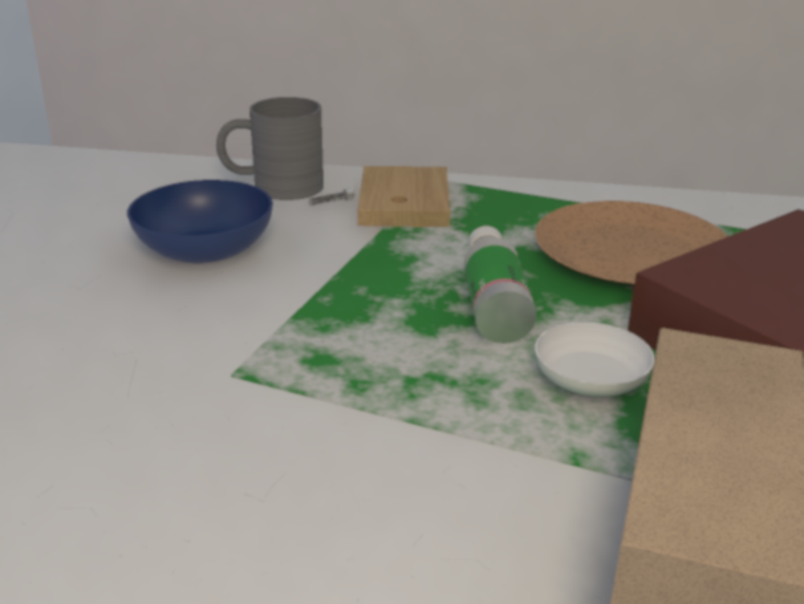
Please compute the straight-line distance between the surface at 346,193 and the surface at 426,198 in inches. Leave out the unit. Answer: 3
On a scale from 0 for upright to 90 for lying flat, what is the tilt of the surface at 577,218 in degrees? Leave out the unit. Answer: 63
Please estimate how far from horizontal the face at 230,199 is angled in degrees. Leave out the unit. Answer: 62
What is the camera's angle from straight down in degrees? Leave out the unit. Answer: 61
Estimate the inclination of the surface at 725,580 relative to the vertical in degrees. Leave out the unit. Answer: 0
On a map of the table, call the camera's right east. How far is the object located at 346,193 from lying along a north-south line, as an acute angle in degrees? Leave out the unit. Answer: 61
